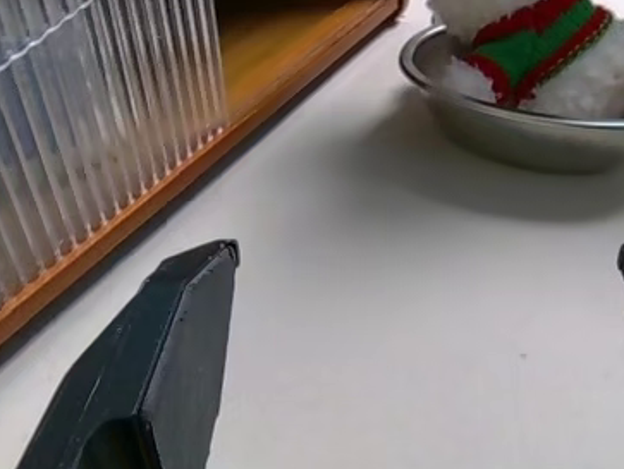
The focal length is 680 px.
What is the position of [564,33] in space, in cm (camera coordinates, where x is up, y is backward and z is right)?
(10.0, -32.3, 12.5)

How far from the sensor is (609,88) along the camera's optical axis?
0.324 metres

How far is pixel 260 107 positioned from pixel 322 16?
0.119 meters

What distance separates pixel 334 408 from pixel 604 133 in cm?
17.9

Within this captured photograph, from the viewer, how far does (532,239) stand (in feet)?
0.961

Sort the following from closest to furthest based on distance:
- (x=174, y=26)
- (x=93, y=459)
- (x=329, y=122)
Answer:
1. (x=93, y=459)
2. (x=174, y=26)
3. (x=329, y=122)

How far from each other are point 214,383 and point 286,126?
303 millimetres

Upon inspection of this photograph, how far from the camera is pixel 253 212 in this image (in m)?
0.321

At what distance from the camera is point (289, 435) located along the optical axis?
223mm

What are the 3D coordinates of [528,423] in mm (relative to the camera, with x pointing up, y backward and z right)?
(-63, -218, 72)

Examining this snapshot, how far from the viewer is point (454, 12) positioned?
1.119ft

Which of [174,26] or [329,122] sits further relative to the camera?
[329,122]

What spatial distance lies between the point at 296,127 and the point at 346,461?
0.217 meters

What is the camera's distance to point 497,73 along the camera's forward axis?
0.333 metres

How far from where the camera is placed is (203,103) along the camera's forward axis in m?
0.320

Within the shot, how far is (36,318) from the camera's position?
27.2cm

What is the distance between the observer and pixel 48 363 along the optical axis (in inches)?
9.96

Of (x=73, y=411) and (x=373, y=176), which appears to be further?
(x=373, y=176)

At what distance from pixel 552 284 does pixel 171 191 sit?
0.172 m

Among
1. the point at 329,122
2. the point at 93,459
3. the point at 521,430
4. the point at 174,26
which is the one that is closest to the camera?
the point at 93,459

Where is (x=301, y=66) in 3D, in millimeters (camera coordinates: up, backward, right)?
(97, -392, -5)

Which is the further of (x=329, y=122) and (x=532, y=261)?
(x=329, y=122)

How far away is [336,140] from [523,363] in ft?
0.580
